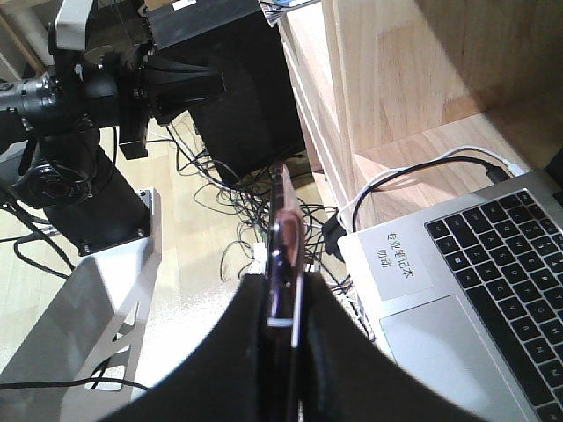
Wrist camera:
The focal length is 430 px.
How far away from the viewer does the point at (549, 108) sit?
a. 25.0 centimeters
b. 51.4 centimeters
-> b
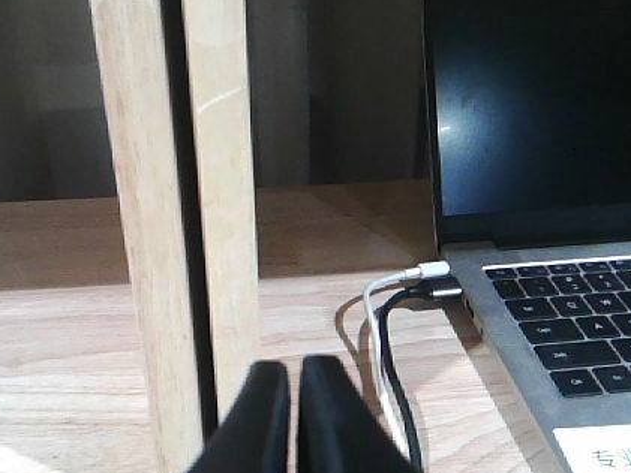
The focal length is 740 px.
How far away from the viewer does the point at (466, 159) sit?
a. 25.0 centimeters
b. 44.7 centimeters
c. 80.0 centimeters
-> b
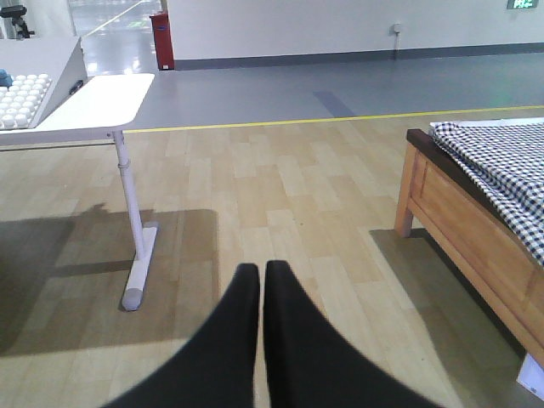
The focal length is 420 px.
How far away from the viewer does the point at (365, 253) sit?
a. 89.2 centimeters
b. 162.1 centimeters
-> b
